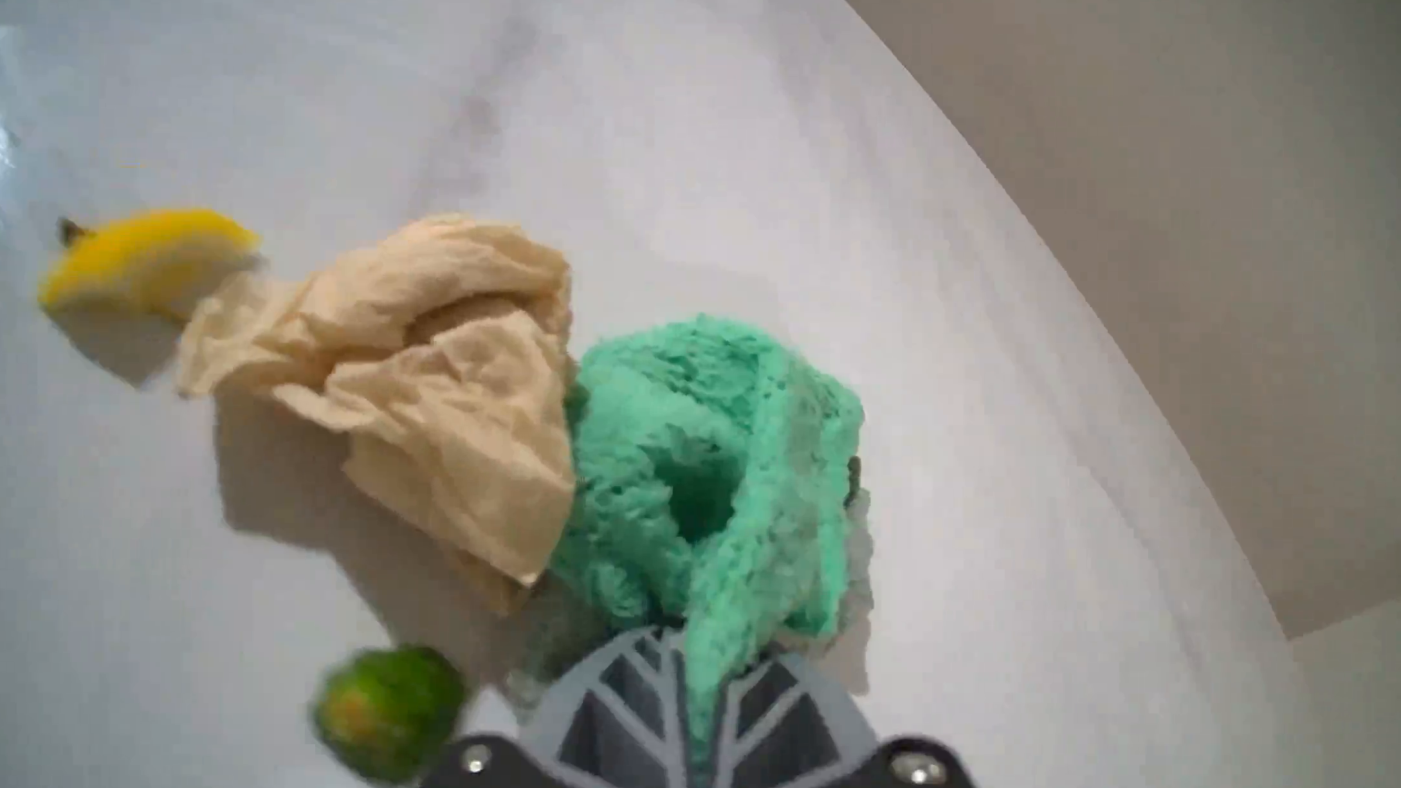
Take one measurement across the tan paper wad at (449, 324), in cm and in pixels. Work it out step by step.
True size ≈ 4.7 cm
Opposite edges: (346, 474), (517, 226)
Size in the image = √((517 − 346)² + (474 − 226)²) = 301 px
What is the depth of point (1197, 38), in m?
0.540
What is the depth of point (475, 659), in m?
0.103
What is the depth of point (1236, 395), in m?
0.725
